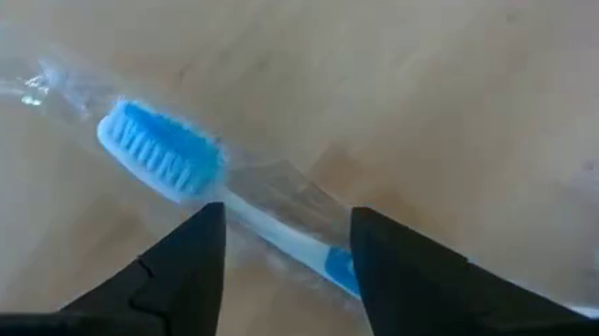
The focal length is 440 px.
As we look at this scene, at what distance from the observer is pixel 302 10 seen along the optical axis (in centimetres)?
11.6

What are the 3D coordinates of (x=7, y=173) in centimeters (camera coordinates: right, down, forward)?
(-8.1, 0.2, 11.3)

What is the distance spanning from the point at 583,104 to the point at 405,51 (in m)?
0.052

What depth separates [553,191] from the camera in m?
0.133

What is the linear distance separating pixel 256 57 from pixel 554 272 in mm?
105

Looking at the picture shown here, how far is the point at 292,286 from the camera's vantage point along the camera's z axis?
12.9cm

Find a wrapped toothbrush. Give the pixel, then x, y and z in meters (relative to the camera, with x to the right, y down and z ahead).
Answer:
(206, 176), at (-0.024, 0.002, 0.110)

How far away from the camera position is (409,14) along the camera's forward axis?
12.0cm

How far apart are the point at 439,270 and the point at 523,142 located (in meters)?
0.071

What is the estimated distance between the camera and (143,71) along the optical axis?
11.3 cm

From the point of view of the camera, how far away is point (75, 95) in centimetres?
11.2

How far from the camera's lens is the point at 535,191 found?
0.132m

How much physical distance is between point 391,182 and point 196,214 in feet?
0.186

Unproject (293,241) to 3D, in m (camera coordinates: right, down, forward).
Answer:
(-0.002, 0.020, 0.121)

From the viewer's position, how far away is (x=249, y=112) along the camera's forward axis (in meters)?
0.119
